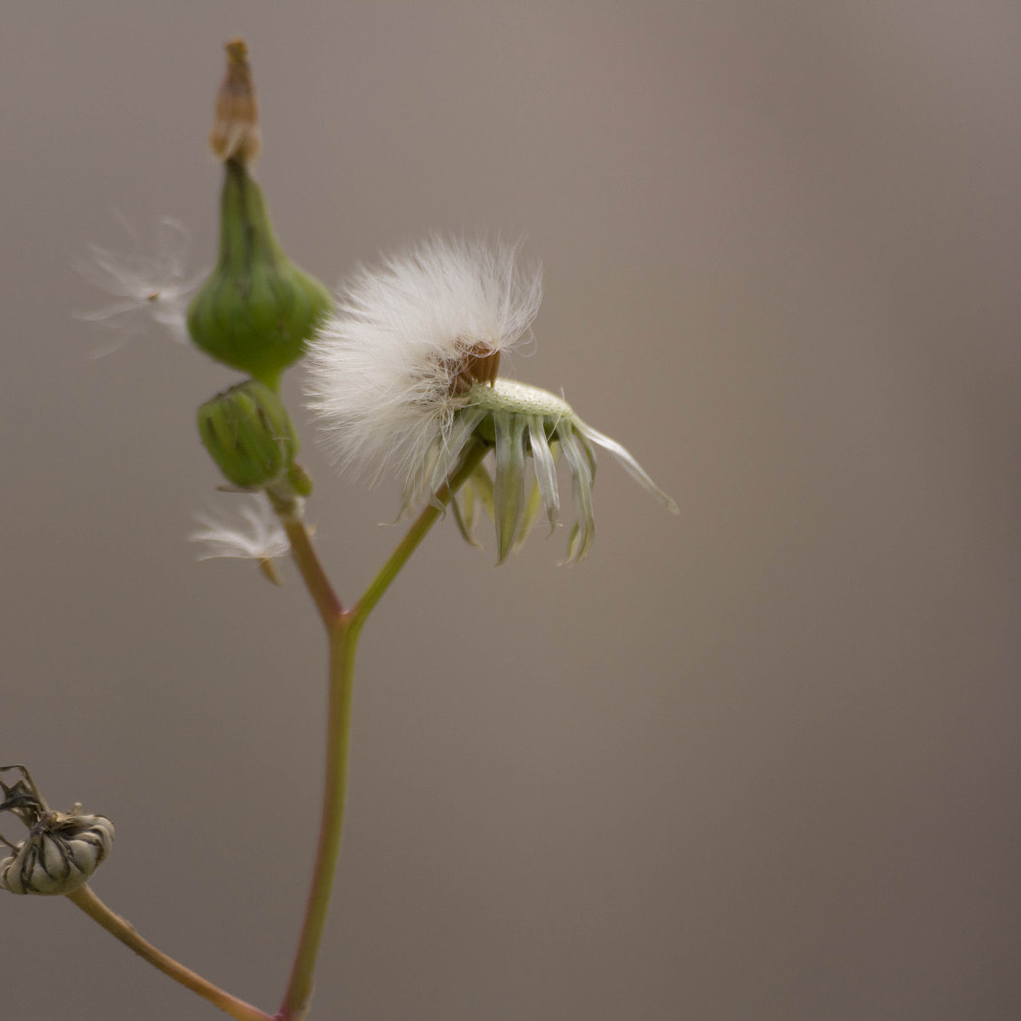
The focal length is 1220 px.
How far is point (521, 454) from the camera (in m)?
0.075
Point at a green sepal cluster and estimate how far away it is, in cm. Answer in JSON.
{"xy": [255, 291], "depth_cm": 6.8}
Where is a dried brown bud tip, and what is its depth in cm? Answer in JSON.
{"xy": [237, 111], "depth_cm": 6.7}
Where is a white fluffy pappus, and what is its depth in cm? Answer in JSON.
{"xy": [413, 349], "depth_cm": 7.8}
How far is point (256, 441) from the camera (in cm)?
6.8
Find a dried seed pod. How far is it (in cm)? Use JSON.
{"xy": [46, 840], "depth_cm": 6.9}
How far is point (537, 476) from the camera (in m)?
0.075
